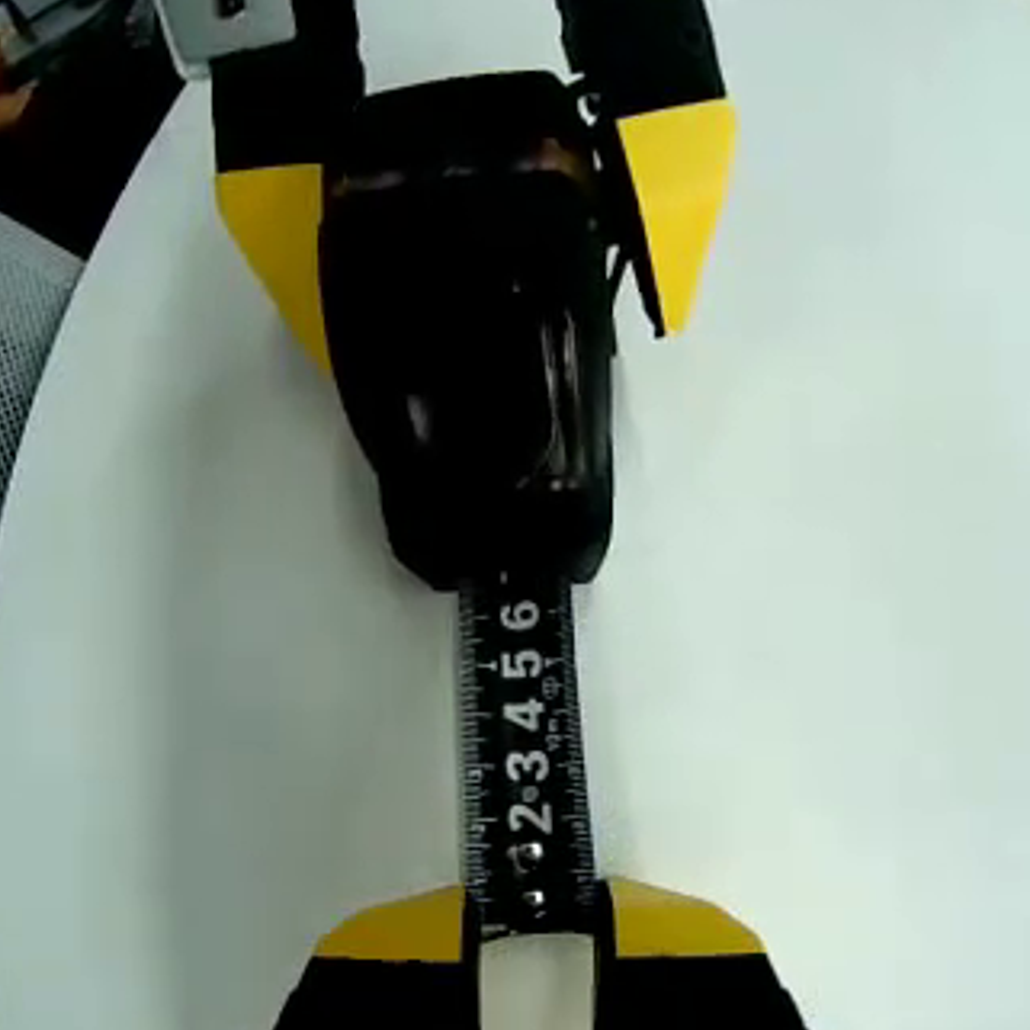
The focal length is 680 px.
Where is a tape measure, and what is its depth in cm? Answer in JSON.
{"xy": [531, 884], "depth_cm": 11.6}
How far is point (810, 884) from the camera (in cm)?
12.1
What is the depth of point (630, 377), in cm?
16.5
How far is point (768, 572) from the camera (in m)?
0.14
